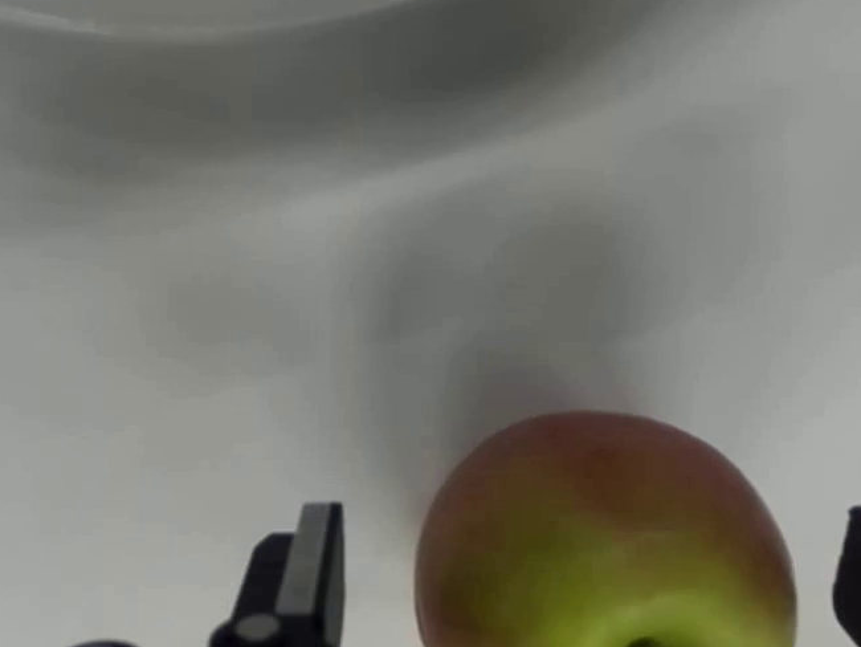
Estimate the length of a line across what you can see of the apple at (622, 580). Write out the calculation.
Real span ≈ 6.2 cm
Endpoints: (414, 586), (792, 576)
Span in pixels = √((792 − 414)² + (586 − 576)²) = 378 px
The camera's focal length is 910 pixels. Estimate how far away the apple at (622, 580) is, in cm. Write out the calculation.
Depth = focal length × real span / span in pixels = 910 × 6.2 / 378 = 14.9 cm
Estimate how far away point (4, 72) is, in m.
0.157
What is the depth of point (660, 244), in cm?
18.5
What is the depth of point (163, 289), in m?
0.175
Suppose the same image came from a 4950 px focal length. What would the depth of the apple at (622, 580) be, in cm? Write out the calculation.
Depth = focal length × real span / span in pixels = 4950 × 6.2 / 378 = 81.2 cm
